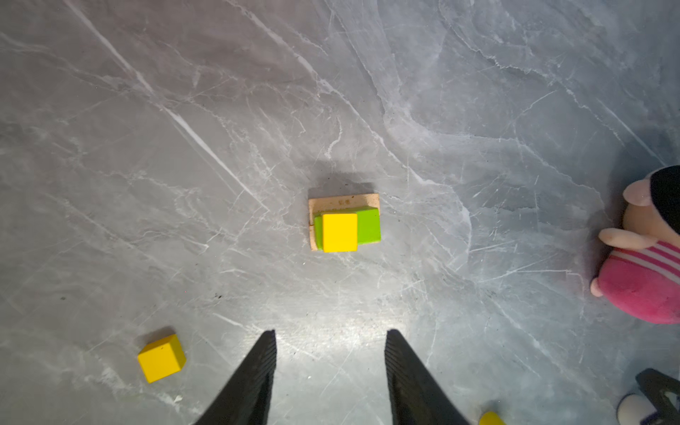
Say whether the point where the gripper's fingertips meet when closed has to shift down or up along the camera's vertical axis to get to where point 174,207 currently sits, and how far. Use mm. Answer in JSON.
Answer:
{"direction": "up", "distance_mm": 52}

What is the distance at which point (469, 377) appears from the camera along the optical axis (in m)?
0.303

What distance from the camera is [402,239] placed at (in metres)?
0.275

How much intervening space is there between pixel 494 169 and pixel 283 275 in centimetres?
27.5

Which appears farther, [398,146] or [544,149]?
[544,149]

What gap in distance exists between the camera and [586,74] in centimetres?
30.0

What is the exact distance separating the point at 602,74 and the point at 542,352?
347 mm

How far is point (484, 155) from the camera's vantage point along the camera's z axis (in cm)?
28.5

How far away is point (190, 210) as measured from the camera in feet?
0.778

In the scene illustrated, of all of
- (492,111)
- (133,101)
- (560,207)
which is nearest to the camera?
(133,101)

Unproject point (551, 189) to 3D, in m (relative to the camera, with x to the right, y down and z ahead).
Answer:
(0.281, -0.022, 0.303)

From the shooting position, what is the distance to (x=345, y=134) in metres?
0.256

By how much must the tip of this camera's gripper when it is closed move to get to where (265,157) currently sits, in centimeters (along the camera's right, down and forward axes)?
(-6.7, -10.0, 15.1)

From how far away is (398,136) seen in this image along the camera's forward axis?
0.266 metres

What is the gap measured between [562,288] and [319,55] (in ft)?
1.349

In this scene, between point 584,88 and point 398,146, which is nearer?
point 398,146

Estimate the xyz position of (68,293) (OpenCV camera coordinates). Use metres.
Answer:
(-0.249, 0.075, 0.225)

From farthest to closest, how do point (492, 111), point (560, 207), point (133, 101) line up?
point (560, 207)
point (492, 111)
point (133, 101)

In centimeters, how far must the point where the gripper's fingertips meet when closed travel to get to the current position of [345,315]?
18.8

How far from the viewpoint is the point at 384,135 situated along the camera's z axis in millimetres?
263

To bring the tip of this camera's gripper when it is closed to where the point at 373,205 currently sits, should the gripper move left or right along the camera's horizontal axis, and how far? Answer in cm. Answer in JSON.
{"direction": "right", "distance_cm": 4.5}

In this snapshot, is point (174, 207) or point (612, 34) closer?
point (174, 207)

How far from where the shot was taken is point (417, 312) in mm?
285

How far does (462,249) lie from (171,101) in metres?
0.347

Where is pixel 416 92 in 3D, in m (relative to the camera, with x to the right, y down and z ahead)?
(0.095, -0.121, 0.266)

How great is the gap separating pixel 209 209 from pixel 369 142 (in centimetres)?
17.9

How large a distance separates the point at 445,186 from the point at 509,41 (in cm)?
17.6
